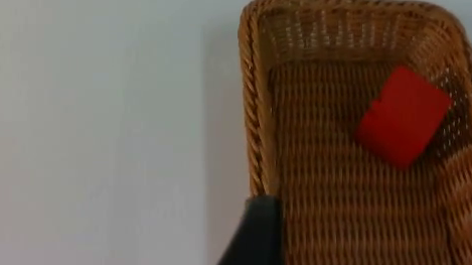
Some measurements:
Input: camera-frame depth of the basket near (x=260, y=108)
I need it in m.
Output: Looks like 0.439 meters.
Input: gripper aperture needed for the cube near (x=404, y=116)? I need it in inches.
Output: Probably around 1.9 inches.
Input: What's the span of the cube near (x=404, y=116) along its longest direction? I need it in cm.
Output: It's 7.0 centimeters long.
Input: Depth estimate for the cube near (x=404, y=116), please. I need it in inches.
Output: I'd say 17.7 inches.
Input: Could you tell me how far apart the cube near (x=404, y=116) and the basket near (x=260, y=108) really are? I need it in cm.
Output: I'd say 10.5 centimeters.
